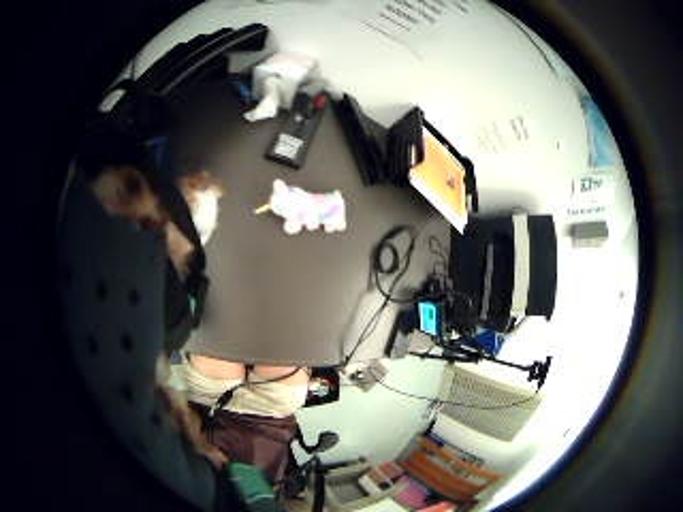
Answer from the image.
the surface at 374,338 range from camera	39.6 cm
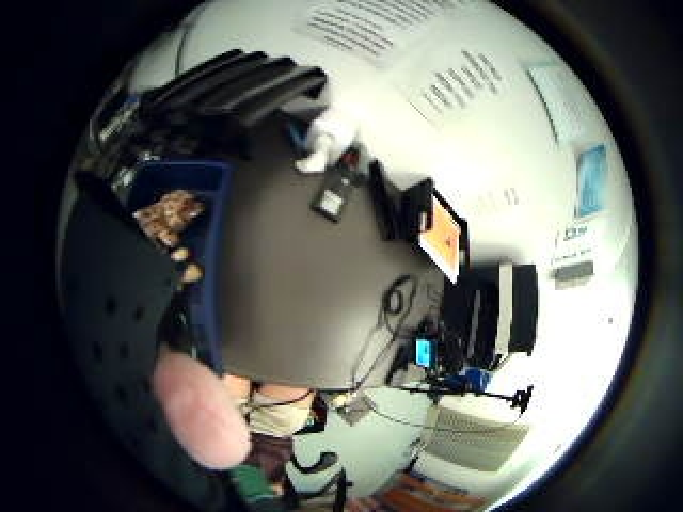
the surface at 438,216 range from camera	56.3 cm
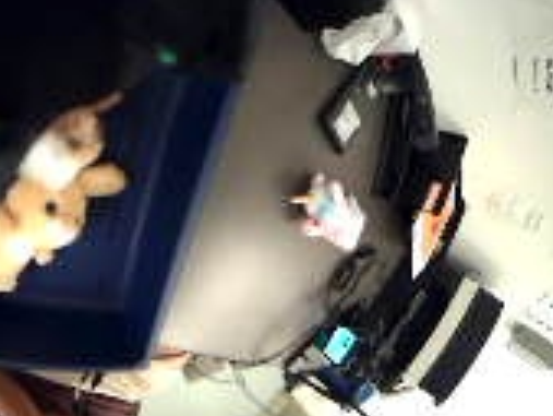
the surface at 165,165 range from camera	23.6 cm
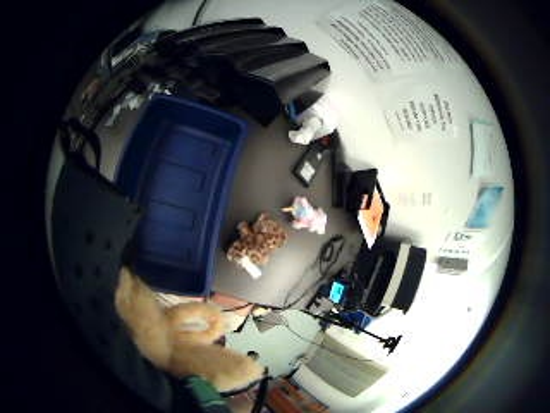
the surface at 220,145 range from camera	31.0 cm
